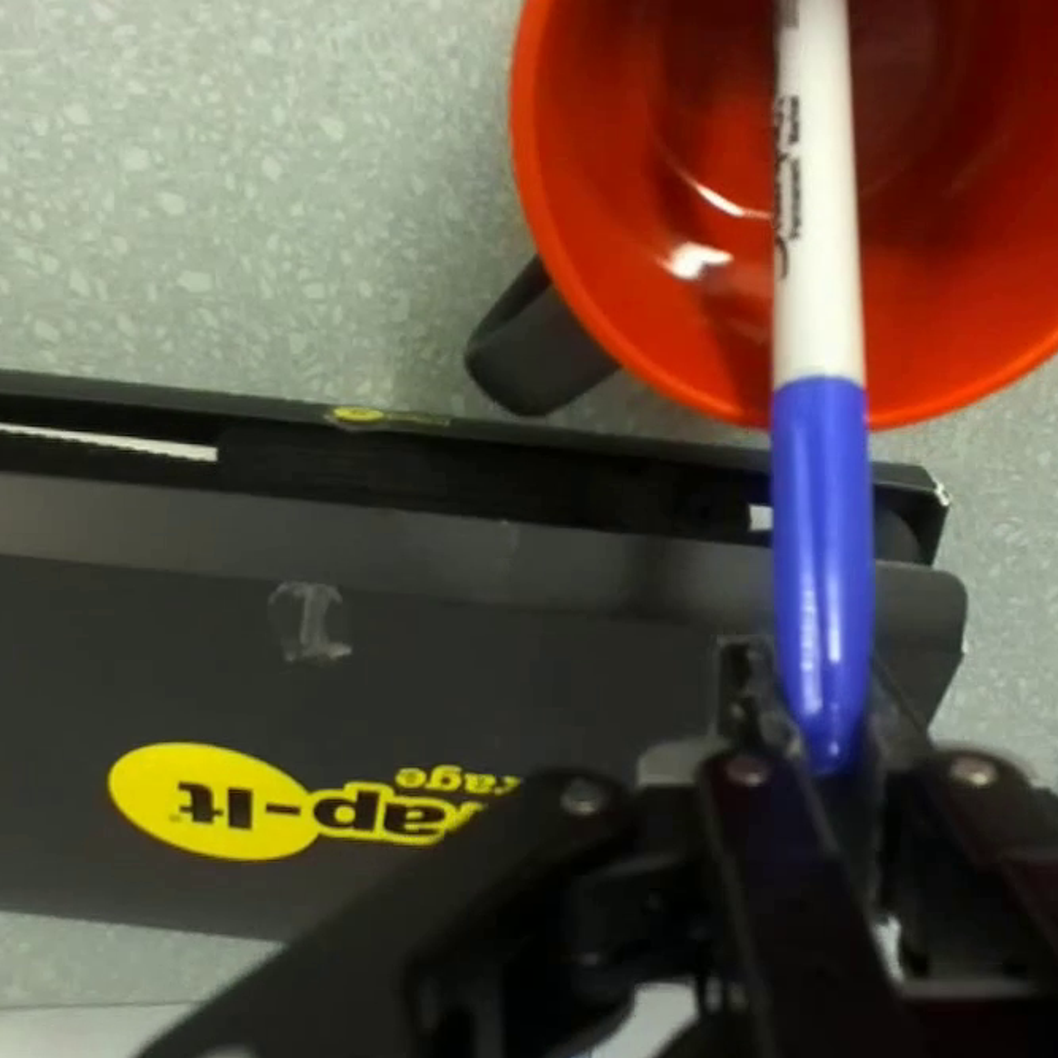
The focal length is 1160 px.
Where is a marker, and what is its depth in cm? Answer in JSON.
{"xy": [820, 481], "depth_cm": 15.4}
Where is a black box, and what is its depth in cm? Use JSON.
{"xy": [165, 636], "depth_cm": 23.6}
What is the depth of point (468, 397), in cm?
26.8
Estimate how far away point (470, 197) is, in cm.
24.5
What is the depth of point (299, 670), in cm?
24.0
